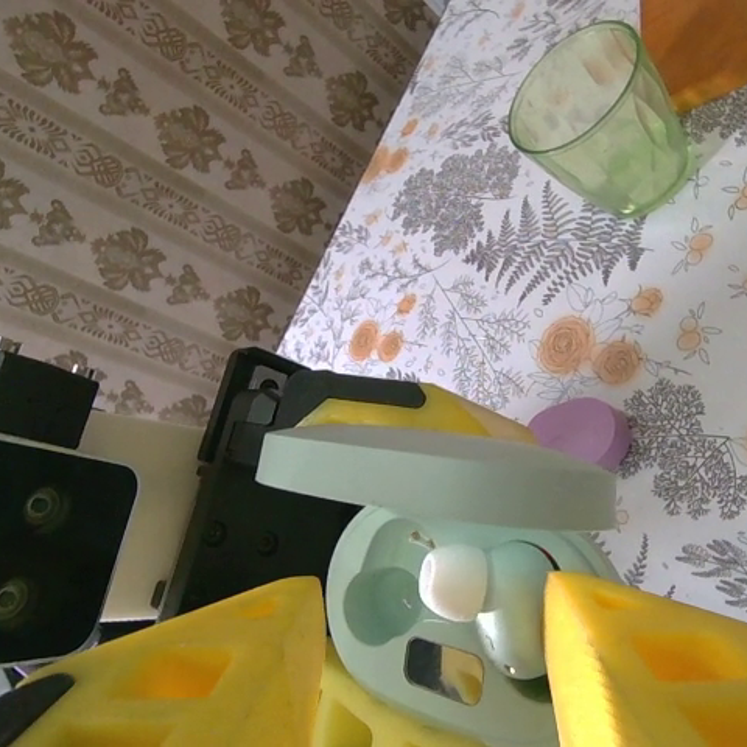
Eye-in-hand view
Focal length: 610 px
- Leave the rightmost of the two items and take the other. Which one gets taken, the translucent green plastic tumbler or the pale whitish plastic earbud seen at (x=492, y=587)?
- The pale whitish plastic earbud.
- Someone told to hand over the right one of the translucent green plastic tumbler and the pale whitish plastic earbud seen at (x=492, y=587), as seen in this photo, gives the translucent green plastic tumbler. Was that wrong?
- No.
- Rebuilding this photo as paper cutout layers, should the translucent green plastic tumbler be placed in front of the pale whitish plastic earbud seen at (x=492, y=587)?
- No.
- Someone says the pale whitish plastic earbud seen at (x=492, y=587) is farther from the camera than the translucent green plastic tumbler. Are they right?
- No.
